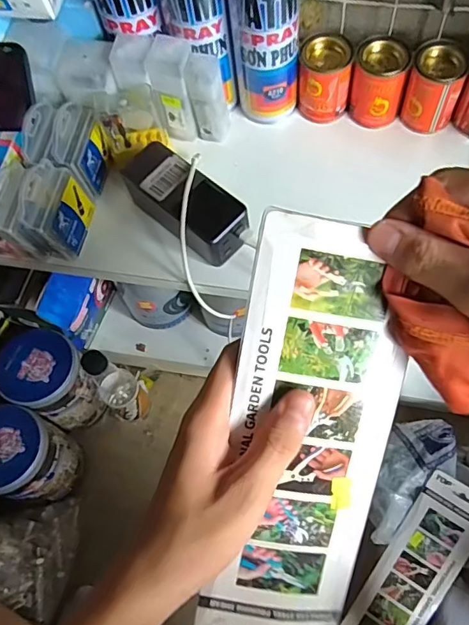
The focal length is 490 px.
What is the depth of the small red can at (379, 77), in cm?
51.5
